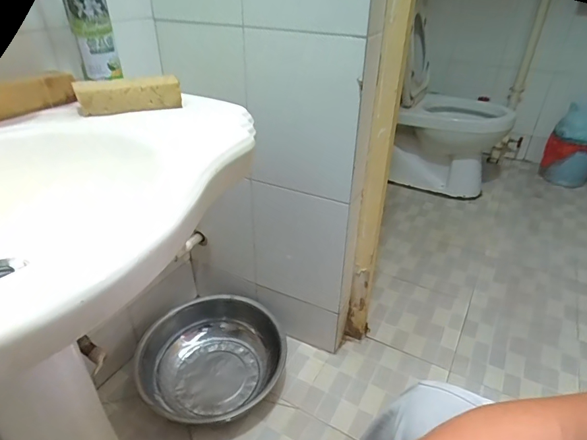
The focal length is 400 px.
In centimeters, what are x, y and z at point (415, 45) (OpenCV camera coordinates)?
(46.0, -65.9, 150.8)

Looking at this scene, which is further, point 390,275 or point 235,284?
point 390,275

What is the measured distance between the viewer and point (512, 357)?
1.108m

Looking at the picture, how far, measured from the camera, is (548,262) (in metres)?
1.467

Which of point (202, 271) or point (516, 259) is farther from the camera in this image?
point (516, 259)

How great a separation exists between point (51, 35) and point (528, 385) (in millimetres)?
1313

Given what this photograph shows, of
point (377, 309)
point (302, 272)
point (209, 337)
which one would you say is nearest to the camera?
point (302, 272)

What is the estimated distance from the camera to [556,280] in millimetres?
1371

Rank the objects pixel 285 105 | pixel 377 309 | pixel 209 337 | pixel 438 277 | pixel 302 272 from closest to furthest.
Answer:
pixel 285 105, pixel 302 272, pixel 209 337, pixel 377 309, pixel 438 277

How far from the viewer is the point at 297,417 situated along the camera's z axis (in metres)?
0.958

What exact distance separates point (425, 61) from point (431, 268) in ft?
3.147

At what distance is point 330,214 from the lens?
896 mm

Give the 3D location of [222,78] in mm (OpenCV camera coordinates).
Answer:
(-160, -319, 900)

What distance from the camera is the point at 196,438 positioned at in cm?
90.0

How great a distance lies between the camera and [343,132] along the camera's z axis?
850 mm

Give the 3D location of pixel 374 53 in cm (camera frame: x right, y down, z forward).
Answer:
(15.1, -31.2, 74.6)

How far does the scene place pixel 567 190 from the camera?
6.484ft

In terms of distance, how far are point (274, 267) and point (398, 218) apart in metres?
0.846

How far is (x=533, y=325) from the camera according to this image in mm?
1225

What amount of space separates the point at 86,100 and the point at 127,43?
39.9 cm

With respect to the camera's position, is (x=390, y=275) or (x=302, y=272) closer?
(x=302, y=272)

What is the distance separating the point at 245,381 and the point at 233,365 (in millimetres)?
61

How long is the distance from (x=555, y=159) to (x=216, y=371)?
1908 mm
